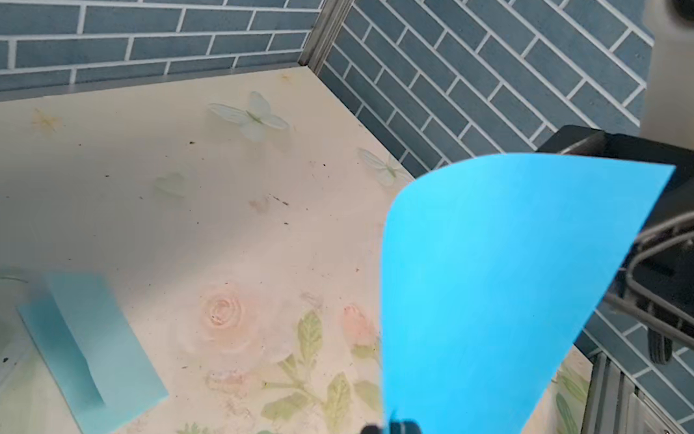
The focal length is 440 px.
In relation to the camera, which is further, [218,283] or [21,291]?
[218,283]

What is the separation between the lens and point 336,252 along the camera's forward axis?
1.848 ft

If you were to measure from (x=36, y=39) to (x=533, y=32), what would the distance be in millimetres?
618

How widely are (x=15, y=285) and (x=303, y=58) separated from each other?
57.9 cm

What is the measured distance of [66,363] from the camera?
1.204 ft

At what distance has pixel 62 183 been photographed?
45.1 centimetres

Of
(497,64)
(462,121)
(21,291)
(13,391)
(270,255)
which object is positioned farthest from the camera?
(462,121)

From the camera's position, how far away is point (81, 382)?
0.36m

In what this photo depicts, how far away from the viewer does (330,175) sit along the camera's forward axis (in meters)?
0.65

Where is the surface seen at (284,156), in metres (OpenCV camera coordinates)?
(-0.085, -0.082, 0.629)

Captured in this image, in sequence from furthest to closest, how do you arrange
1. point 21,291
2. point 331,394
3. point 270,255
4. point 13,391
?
point 270,255 > point 331,394 > point 21,291 > point 13,391

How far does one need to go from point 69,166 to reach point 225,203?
0.15m

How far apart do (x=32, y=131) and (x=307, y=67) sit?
0.45m

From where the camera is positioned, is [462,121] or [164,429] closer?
[164,429]

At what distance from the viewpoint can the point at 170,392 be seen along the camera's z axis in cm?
38.7

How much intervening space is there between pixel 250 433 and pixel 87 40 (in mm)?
440

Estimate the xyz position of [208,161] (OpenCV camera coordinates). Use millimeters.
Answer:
(-166, -65, 553)

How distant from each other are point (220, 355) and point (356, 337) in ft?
0.49

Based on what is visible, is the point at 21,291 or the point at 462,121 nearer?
the point at 21,291

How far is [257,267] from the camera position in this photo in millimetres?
497

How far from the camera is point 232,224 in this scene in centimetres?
51.4

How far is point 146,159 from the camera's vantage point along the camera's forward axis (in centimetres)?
51.3

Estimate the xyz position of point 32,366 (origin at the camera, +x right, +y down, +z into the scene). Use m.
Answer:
(-0.228, 0.100, 0.356)
